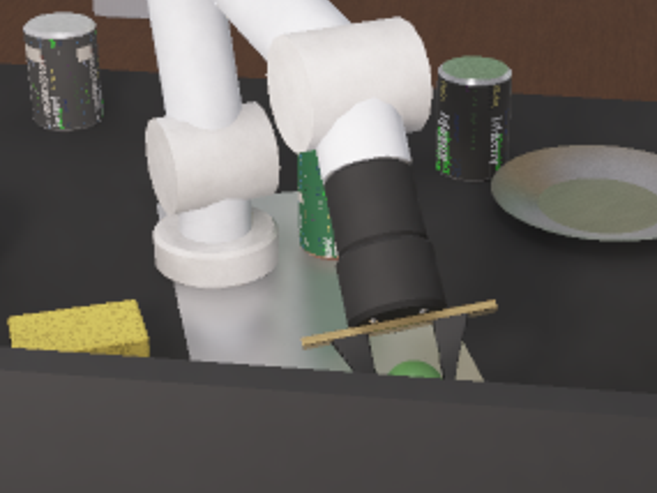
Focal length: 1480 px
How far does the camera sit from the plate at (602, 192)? 1.46 metres.
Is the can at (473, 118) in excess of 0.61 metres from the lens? yes
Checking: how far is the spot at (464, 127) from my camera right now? Roughly 1.46 metres from the viewpoint.
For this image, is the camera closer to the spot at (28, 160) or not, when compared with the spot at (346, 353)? no
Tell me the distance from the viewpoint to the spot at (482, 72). Estimated at 1.46 metres.
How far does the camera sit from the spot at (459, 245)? I'd say 1.37 metres.
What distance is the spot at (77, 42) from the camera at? Depth: 1.57 metres.
